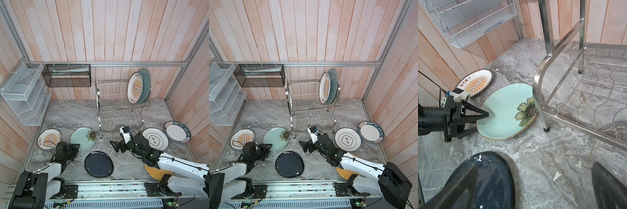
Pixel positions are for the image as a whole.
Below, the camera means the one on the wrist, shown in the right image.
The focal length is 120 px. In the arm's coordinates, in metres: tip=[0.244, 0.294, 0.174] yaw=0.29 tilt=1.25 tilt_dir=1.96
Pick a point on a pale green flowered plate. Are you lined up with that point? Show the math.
Pale green flowered plate: at (505, 111)
Where the gripper would land, going straight down: (557, 198)
Error right in the picture ≈ -0.132 m
Error up in the picture ≈ 0.205 m
Picture right, in the arm's axes = (cos(yaw), sin(yaw)) = (cos(0.29), sin(0.29)) = (0.958, 0.286)
Picture up, in the arm's axes = (-sin(yaw), cos(yaw)) = (-0.286, 0.958)
Move = error right × picture right + error up × picture up = -0.132 × (0.958, 0.286) + 0.205 × (-0.286, 0.958) = (-0.185, 0.159) m
Target = tip + move = (0.244, 0.294) + (-0.185, 0.159) = (0.059, 0.453) m
Distance to move = √((-0.185)² + 0.159²) = 0.244 m
Lined up (within 0.02 m)? 0.244 ≥ 0.02, so no
